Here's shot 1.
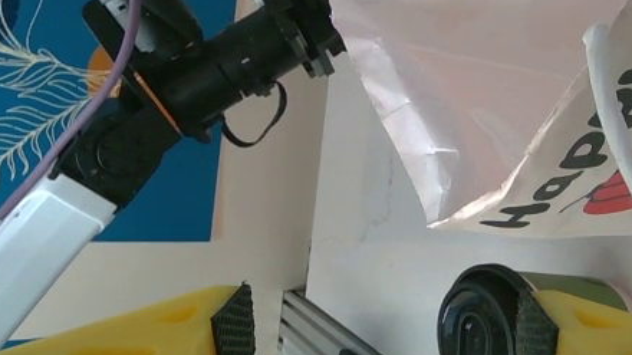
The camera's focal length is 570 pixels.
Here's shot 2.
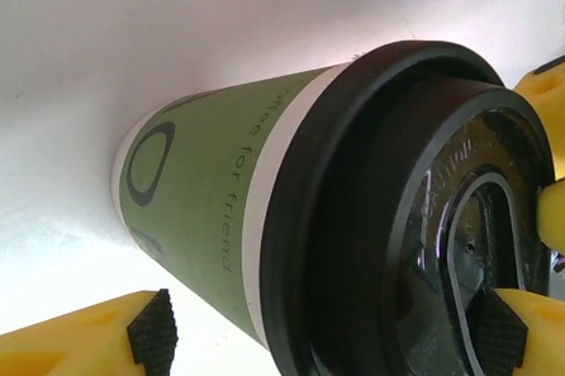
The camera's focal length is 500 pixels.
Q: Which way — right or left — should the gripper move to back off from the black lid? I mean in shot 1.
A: left
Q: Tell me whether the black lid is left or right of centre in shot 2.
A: right
